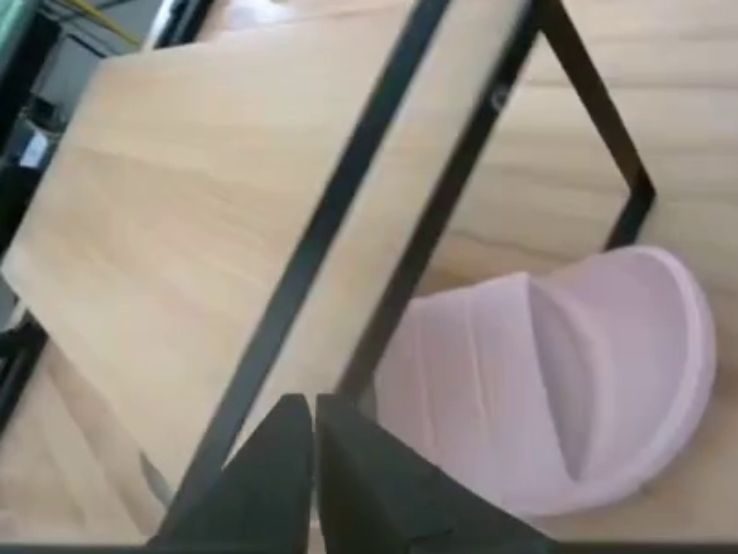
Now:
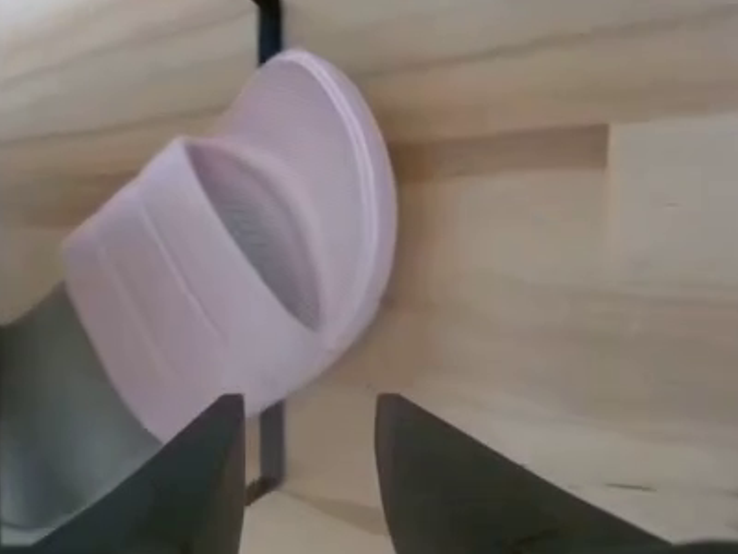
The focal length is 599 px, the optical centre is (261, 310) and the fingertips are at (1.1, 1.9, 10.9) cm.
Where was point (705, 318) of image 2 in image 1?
out of view
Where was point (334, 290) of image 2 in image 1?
[603, 458]
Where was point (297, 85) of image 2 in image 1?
[652, 278]
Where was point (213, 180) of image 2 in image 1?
[539, 320]
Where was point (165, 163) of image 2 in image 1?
[503, 287]
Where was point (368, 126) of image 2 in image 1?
[708, 342]
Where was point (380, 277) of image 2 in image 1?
[652, 469]
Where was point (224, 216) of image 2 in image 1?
[538, 354]
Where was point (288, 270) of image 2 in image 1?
[570, 421]
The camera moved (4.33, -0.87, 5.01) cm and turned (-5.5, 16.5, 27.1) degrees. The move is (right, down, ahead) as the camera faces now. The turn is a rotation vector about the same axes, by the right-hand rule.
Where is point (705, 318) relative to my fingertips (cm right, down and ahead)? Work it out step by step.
Same point in image 1: out of view, so can't triangulate
Depth by eye ~ 16.2 cm
Right of the camera ~ 12.2 cm
Down from the camera ~ 0.2 cm
Offset = (right, down, depth) - fingertips = (12.2, 0.2, 16.2) - (1.1, 1.9, 10.9) = (11.1, -1.7, 5.3) cm
Would the fingertips close on that exact spot? no
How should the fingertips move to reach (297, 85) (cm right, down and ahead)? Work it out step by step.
Same point in image 1: (652, 278)
Lens distortion: small
Without the rotation = (652, 278) rotated by (5.5, -16.5, -27.1) degrees = (389, 108)
Parallax in x = 389 - 297 = 92 px
Pixels from centre = 389 - 261 = 128 px
Depth = (focal length * move right - pixels from centre * move ahead) / parallax = (599 * 4.33 - 128 * 5.01) / 92 = (2593.67 - 641.28) / 92 = 1952.39 / 92 = 21.2 cm
Right of the camera = (x - centre x) * depth / focal length = (297 - 261) * 21.2 / 599 = 1.3 cm
Down from the camera = (y - centre y) * depth / focal length = (85 - 310) * 21.2 / 599 = -8.0 cm
Offset = (right, down, depth) - fingertips = (1.3, -8.0, 21.2) - (1.1, 1.9, 10.9) = (0.2, -9.9, 10.3) cm
Would the fingertips close on that exact spot? no
